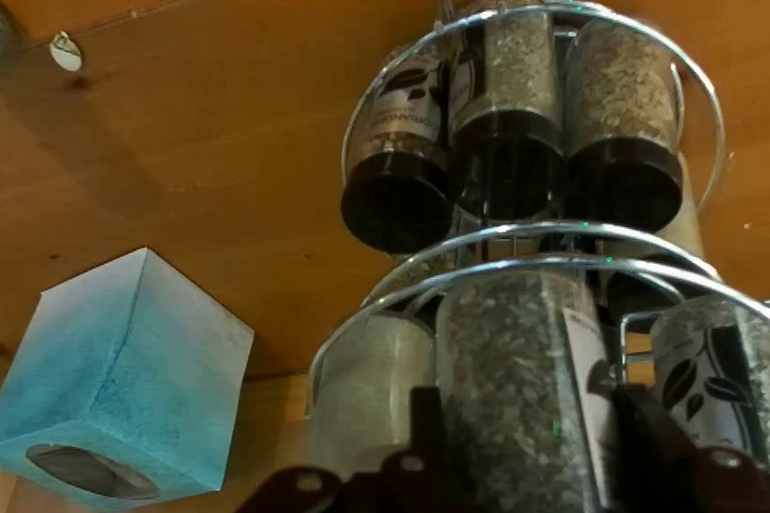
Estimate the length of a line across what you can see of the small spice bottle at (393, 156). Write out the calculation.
Physical size ≈ 7.4 cm
Endpoints: (390, 78), (397, 252)
Apparent size = √((397 - 390)² + (252 - 78)²) = 174 px
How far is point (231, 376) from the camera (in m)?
0.49
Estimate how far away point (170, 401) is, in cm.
43.7
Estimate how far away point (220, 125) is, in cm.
36.5
